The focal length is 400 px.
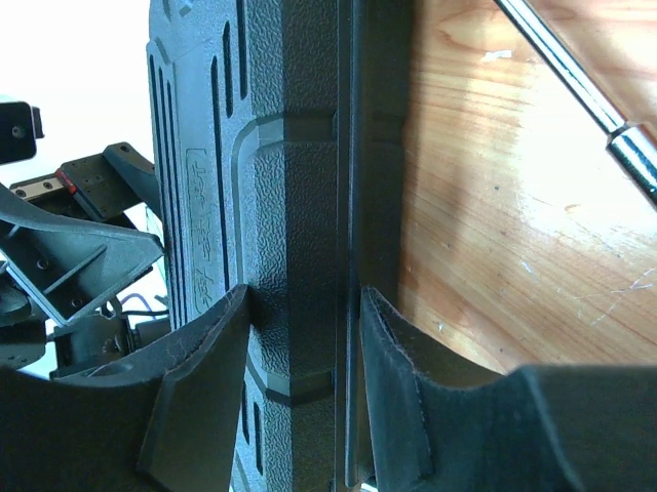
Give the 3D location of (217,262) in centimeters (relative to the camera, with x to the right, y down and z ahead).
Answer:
(-4.7, 0.9, 17.3)

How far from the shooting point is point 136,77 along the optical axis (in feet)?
2.029

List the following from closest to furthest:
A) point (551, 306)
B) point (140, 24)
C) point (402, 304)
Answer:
point (551, 306), point (402, 304), point (140, 24)

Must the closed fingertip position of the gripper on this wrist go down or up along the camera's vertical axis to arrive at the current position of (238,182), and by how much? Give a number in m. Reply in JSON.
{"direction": "up", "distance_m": 0.041}

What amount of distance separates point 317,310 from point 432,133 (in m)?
0.077

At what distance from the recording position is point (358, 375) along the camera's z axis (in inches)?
5.94

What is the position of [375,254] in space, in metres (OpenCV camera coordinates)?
(0.019, 0.005, 0.155)

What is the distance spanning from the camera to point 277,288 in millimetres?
132

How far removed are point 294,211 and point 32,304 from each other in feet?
1.010

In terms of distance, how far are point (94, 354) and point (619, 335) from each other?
497 mm

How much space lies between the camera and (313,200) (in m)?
0.126

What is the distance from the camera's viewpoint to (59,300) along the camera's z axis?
23.7 centimetres

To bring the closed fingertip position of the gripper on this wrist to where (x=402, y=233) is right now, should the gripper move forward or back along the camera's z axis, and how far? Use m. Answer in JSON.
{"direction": "forward", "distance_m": 0.019}

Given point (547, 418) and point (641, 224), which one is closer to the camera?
point (547, 418)

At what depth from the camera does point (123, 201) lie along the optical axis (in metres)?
0.316

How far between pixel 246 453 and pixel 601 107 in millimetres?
172

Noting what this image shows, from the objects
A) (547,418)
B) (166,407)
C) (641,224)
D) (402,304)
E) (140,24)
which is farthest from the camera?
(140,24)

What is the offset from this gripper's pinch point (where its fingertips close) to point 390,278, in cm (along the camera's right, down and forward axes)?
(3.3, -0.5, 1.8)

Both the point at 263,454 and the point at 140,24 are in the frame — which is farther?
the point at 140,24

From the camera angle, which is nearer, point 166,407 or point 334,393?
point 166,407

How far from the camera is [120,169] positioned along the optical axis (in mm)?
324

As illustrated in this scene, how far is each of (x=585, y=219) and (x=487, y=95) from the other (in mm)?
49

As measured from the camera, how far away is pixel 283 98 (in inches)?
4.64

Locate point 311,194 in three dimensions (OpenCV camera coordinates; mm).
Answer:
(-4, -15, 126)

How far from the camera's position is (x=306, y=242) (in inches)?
5.06

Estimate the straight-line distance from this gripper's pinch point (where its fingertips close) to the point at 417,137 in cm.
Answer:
7.4
